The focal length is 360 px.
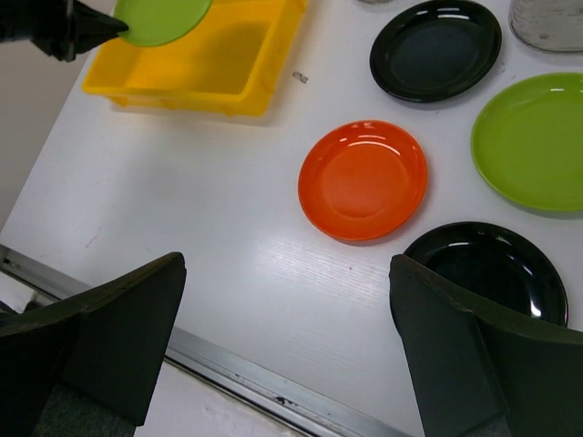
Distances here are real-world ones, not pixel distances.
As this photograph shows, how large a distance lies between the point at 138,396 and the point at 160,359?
0.02 metres

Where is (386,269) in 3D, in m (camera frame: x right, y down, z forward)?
(0.094, 0.058, 0.386)

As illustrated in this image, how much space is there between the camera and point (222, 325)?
1.449ft

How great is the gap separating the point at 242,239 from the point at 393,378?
241 millimetres

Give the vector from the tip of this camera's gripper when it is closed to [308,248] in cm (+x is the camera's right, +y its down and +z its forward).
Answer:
(1.6, 2.0, 28.0)

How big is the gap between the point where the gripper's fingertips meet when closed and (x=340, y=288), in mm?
263

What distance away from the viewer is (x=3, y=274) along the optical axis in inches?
24.86

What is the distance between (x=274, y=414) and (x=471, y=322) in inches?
14.44

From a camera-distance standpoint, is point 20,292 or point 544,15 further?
point 20,292

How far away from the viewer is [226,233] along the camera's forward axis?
1.579 feet

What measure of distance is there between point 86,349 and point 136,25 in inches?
20.90

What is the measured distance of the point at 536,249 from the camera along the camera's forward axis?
12.86 inches

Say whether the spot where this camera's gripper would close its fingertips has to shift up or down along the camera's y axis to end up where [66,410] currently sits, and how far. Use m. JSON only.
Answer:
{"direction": "down", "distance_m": 0.022}

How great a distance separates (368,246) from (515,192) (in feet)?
0.52

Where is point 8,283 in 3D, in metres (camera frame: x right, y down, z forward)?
(-0.508, 0.118, 0.617)

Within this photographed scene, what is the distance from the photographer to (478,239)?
354 millimetres

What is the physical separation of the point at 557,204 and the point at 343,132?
0.24 metres

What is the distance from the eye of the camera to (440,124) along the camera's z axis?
16.31 inches

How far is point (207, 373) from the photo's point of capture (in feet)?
1.41

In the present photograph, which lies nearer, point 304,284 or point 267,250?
point 304,284

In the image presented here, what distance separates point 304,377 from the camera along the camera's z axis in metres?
0.39

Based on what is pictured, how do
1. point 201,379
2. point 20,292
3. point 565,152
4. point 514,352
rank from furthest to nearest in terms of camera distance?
point 20,292 > point 201,379 > point 565,152 > point 514,352

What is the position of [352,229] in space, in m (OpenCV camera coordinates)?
(0.060, 0.016, 0.409)

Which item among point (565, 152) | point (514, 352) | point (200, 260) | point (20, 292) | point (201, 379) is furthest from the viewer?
point (20, 292)

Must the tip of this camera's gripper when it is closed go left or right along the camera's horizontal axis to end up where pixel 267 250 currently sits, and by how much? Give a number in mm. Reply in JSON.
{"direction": "left", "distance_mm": 35}

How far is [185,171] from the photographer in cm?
54.6

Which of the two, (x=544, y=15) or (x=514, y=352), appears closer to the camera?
(x=514, y=352)
